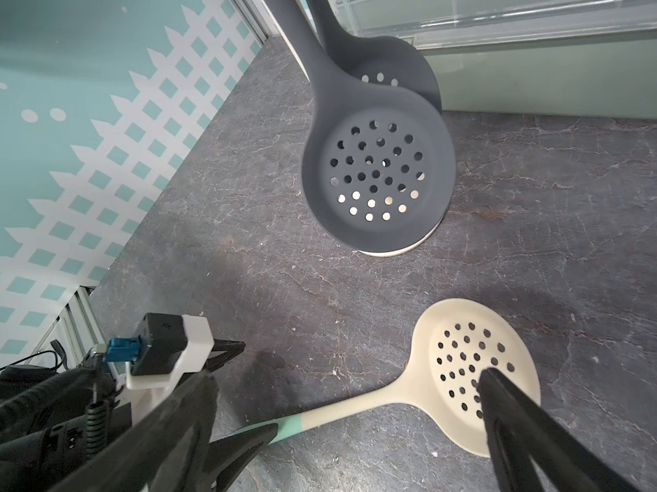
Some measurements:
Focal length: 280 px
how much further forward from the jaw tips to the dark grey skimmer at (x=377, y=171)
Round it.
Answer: 13 cm
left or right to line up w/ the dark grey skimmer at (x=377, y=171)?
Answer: right
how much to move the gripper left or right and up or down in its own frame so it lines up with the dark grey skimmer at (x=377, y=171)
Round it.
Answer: right by 2 cm and up by 4 cm
